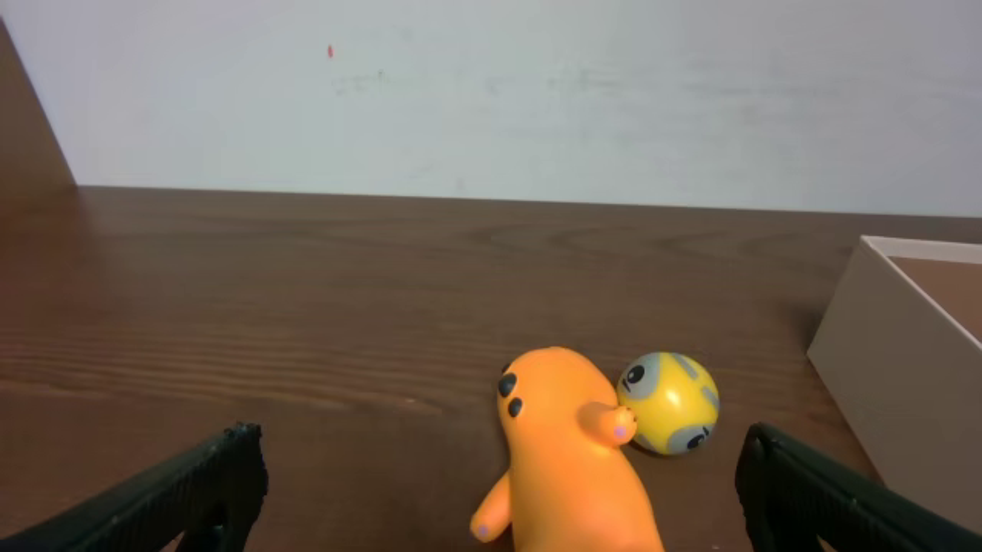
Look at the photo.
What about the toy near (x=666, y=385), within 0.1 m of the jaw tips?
No
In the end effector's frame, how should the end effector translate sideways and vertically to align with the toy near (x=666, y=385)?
0.098 m to the right; 0.106 m down
